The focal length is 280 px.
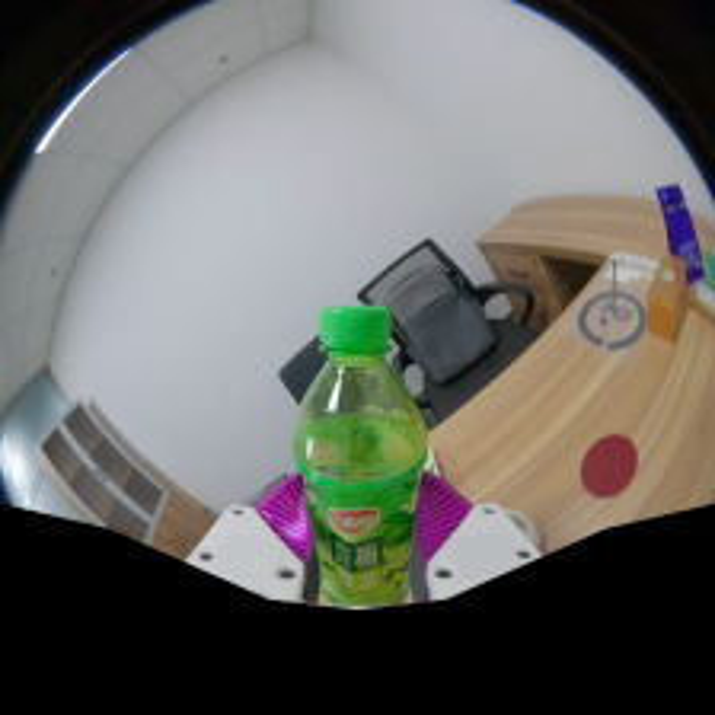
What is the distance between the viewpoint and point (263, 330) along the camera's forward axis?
153.6 centimetres

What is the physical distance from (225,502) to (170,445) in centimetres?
71.1

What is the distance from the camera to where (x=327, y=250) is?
1.426 m

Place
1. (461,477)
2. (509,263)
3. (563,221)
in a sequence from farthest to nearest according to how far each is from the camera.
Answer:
(509,263) → (563,221) → (461,477)

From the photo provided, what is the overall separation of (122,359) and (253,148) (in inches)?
65.31

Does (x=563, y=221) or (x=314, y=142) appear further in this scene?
(x=314, y=142)

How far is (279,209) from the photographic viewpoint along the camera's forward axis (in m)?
1.309

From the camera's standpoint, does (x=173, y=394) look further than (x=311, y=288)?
Yes

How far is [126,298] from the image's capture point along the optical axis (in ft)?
4.331

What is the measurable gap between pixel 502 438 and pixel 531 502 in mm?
126

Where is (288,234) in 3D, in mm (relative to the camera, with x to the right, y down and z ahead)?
(-379, -652, 1368)

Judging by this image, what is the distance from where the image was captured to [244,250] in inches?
53.72

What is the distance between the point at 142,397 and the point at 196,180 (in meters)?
1.542

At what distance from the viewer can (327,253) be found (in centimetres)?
143.2

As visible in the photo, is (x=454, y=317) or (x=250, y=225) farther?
(x=250, y=225)

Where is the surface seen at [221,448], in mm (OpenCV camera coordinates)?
(-1009, 679, 1790)

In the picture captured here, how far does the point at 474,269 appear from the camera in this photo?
1.545 m

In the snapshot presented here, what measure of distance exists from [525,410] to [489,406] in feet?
0.235

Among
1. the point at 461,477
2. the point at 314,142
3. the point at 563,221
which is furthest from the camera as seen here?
the point at 314,142

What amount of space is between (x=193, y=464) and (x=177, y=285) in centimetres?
139.0

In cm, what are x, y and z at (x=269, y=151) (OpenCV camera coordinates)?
(-49.7, -113.3, 117.0)

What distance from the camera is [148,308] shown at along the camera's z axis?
1377mm

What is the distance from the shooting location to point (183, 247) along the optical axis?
1295 millimetres
